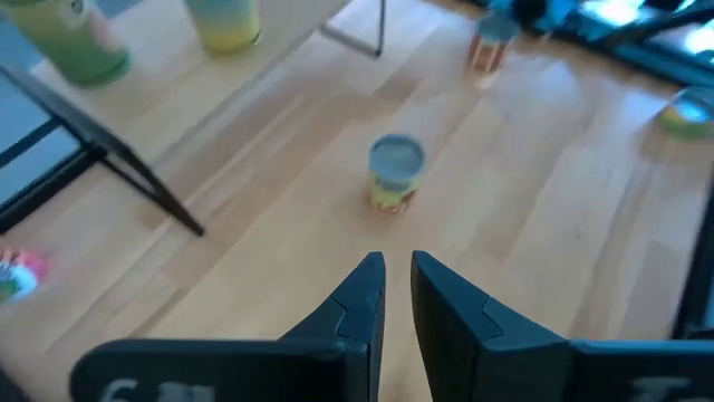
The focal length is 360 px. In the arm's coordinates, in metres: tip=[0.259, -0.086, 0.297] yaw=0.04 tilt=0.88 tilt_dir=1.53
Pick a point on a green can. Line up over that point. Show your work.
Green can: pixel (63, 26)
Where the gripper would land: (341, 372)
Offset right in the image ≈ -0.258 m
Offset up in the image ≈ 0.250 m
Image right, in the arm's axes = (cos(yaw), sin(yaw)) = (cos(0.04), sin(0.04)) = (0.999, 0.040)
Image up, in the arm's axes = (-sin(yaw), cos(yaw)) = (-0.040, 0.999)
Move = offset right * image right + offset up * image up = -0.258 * (0.999, 0.040) + 0.250 * (-0.040, 0.999) = (-0.268, 0.239) m
Target = tip + move = (0.259, -0.086) + (-0.268, 0.239) = (-0.009, 0.153) m
Length of the move = sqrt((-0.268)^2 + 0.239^2) = 0.359 m
Lined up to begin with (within 0.02 m)? 0.359 >= 0.02, so no
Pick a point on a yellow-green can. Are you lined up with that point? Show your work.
Yellow-green can: pixel (397, 158)
Where the gripper would land: (341, 372)
Offset right in the image ≈ 0.054 m
Offset up in the image ≈ 0.215 m
Image right, in the arm's axes = (cos(yaw), sin(yaw)) = (cos(0.04), sin(0.04)) = (0.999, 0.040)
Image up, in the arm's axes = (-sin(yaw), cos(yaw)) = (-0.040, 0.999)
Move = offset right * image right + offset up * image up = 0.054 * (0.999, 0.040) + 0.215 * (-0.040, 0.999) = (0.045, 0.217) m
Target = tip + move = (0.259, -0.086) + (0.045, 0.217) = (0.304, 0.131) m
Length of the move = sqrt(0.045^2 + 0.217^2) = 0.222 m
Lined up (within 0.02 m)? 0.222 >= 0.02, so no
